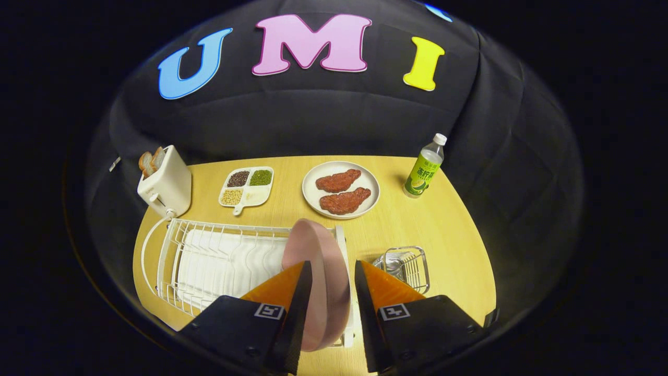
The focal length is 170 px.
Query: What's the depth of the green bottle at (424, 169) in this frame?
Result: It's 0.364 m away.
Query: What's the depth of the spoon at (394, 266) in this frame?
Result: It's 0.284 m away.
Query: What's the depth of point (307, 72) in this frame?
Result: It's 0.365 m away.
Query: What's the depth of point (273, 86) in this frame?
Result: It's 0.379 m away.
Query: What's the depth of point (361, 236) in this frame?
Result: It's 0.354 m away.
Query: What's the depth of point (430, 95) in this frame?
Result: It's 0.482 m away.
